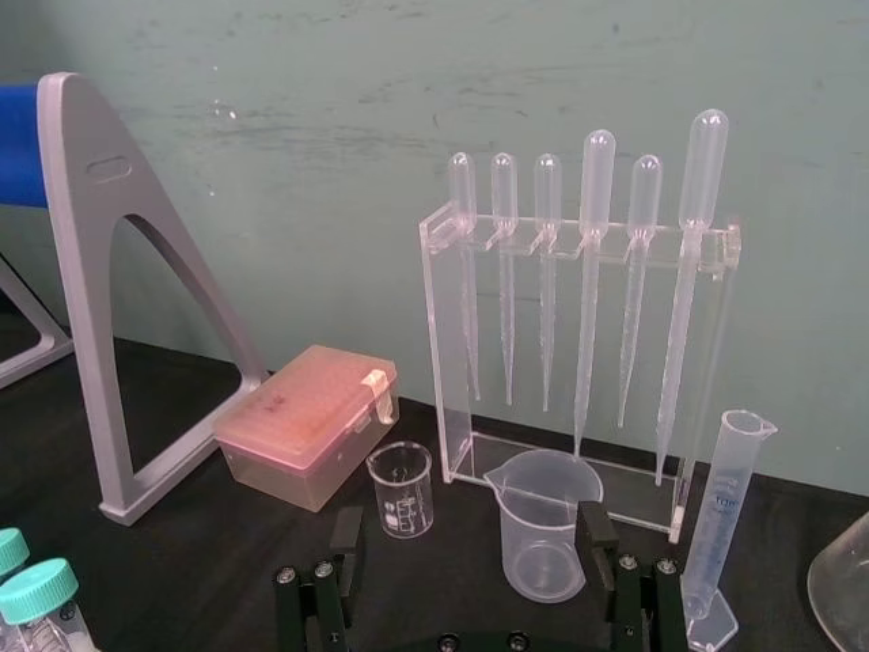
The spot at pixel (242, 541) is 0.0 in above the tabletop.
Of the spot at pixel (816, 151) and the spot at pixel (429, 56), the spot at pixel (816, 151) is lower.
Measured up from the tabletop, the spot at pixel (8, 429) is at 0.0 in.
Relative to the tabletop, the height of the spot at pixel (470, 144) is 6.3 in.
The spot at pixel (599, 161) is 8.7 in above the tabletop.
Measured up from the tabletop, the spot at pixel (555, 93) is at 8.3 in.
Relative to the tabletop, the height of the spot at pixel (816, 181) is 5.2 in.
